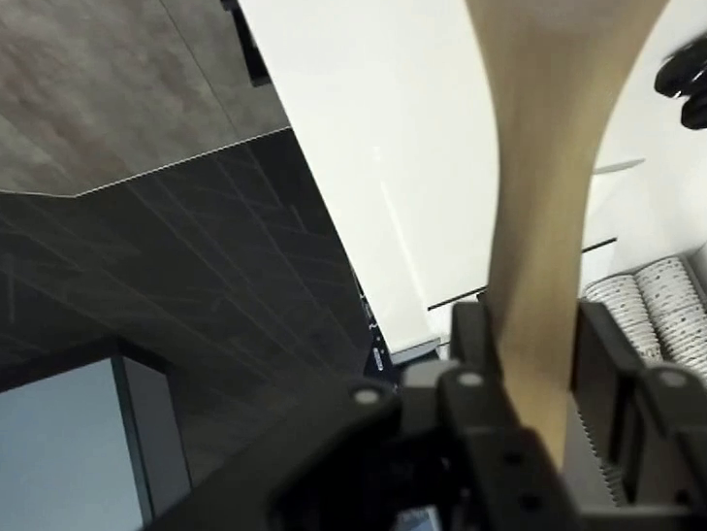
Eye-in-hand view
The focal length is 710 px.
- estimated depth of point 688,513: 4 inches
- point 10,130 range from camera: 71 inches
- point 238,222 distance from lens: 100 inches
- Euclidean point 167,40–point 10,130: 19 inches
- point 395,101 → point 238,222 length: 81 inches
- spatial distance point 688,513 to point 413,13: 16 inches
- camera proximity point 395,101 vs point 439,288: Point 395,101
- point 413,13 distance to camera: 18 inches
